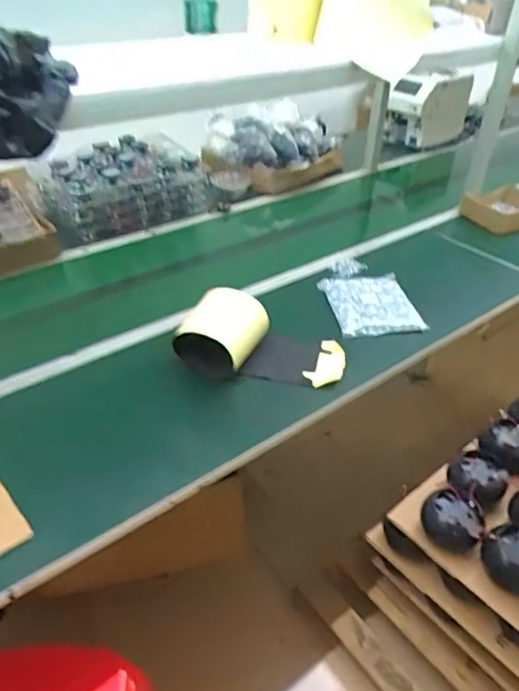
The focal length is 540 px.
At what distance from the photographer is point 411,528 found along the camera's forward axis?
1187 millimetres

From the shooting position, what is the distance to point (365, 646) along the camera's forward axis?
1275 mm

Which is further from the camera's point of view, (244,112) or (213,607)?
(244,112)

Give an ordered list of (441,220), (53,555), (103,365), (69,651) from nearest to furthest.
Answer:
1. (53,555)
2. (69,651)
3. (103,365)
4. (441,220)

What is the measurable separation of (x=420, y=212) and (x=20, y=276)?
5.037 feet

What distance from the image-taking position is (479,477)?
3.961 ft

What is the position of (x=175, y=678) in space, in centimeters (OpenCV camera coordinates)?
(-21.4, 85.4, 138.0)

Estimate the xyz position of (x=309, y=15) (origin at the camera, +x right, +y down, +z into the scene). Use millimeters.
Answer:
(113, -754, 1230)

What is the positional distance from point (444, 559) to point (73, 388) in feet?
2.784

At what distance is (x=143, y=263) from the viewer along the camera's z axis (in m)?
1.439

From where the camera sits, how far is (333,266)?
4.672 feet

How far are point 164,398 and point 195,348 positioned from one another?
0.398 feet

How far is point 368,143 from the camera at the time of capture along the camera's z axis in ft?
6.450

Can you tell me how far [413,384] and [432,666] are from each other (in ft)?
3.632

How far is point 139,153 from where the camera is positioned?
1.818 metres

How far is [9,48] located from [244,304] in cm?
58.8

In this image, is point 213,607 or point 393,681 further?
point 213,607

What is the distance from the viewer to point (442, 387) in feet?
7.249

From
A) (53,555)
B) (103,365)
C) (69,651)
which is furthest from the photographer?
(103,365)

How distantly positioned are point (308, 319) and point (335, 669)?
90.2 cm

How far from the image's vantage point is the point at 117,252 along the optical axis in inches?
61.51

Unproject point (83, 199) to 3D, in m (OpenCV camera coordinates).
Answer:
(-0.507, -0.422, 1.553)

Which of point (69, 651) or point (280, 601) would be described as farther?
point (280, 601)
